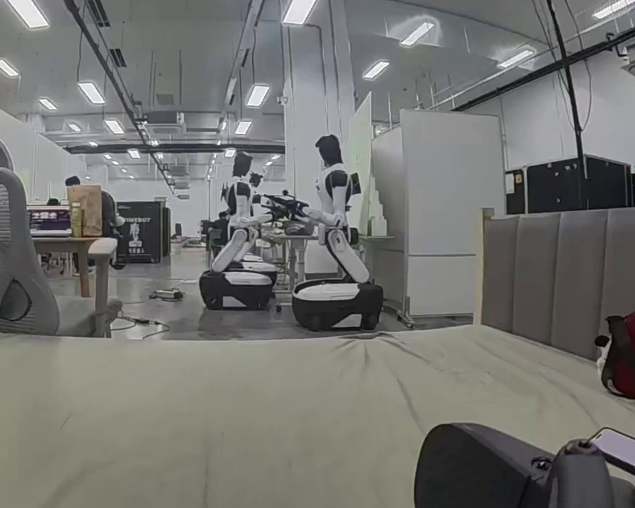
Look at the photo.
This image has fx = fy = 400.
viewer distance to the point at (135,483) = 38.9 centimetres
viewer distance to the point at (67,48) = 556.8 centimetres
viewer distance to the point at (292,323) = 334.0 centimetres
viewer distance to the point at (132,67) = 707.9 centimetres
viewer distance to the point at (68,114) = 667.2 centimetres
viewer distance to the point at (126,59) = 699.7 centimetres
